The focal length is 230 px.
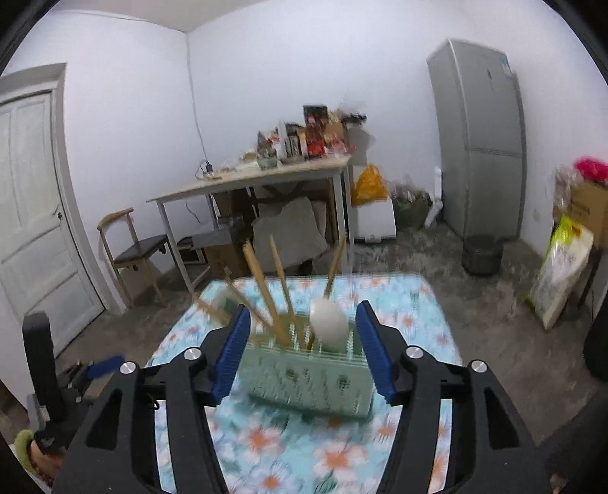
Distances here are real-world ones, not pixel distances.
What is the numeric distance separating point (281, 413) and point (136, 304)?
1.760 metres

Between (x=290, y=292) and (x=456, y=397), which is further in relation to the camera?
(x=290, y=292)

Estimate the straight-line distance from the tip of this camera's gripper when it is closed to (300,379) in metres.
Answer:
0.152

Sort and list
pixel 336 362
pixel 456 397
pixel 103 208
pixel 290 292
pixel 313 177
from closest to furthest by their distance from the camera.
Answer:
pixel 456 397 < pixel 336 362 < pixel 290 292 < pixel 313 177 < pixel 103 208

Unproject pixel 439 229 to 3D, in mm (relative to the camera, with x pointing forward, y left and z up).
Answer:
(1856, -1263, 197)

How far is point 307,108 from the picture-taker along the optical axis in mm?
1613

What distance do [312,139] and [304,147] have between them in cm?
6.9

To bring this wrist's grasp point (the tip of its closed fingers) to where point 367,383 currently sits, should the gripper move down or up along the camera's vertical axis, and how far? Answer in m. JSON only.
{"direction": "down", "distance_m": 0.099}

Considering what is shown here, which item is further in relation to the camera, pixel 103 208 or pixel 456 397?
pixel 103 208

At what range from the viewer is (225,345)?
0.086m

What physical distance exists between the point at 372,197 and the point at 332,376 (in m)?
1.791

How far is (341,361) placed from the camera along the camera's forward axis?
0.651 feet

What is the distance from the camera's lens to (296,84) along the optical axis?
6.044 feet

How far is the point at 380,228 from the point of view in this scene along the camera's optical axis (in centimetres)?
176.0

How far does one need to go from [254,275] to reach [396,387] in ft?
0.775

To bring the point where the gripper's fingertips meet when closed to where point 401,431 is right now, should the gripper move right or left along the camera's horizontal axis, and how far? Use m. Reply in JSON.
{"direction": "right", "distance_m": 0.027}

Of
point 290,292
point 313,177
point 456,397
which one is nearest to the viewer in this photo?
point 456,397

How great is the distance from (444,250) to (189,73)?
10.604ft

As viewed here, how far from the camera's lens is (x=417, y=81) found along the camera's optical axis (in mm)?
1545

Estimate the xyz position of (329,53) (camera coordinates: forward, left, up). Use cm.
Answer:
(161.8, -26.8, 188.1)

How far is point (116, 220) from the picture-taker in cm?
137.8

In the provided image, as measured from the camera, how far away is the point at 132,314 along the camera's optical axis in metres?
1.359

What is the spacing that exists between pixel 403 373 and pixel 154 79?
274.0 centimetres

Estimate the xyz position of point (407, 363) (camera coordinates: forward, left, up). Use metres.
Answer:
(0.070, -0.038, -0.040)

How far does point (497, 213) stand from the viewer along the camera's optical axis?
1371 millimetres

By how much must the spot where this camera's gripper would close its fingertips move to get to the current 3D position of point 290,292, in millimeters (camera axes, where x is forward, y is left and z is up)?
(390, 24, -55)

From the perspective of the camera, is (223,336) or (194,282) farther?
(194,282)
